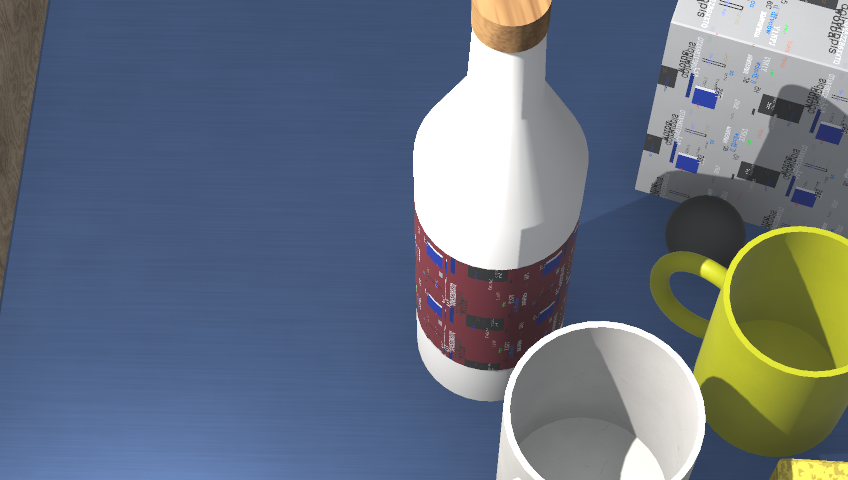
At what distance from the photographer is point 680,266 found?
2.627ft

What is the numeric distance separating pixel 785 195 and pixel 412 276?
0.669 feet

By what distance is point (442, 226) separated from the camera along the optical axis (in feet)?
2.330

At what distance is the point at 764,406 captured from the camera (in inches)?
31.15

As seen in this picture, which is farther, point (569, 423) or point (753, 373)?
point (569, 423)

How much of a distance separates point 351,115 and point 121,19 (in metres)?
0.154

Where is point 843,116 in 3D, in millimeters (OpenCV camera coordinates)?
(203, -60, 794)

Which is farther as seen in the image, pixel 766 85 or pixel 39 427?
pixel 39 427

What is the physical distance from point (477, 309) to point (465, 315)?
11 millimetres

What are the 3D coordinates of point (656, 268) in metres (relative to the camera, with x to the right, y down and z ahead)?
(0.116, 0.014, 0.818)

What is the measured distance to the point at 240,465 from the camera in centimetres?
84.1

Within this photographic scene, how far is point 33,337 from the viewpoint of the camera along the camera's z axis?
876mm

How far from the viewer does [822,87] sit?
78.0cm

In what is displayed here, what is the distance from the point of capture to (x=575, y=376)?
800 mm

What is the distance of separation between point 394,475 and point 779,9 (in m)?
0.300

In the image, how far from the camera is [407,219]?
0.909 m

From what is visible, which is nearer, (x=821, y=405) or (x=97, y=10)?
(x=821, y=405)

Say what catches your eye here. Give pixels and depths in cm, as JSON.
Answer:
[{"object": "mug", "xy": [781, 323], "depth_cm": 87.3}]
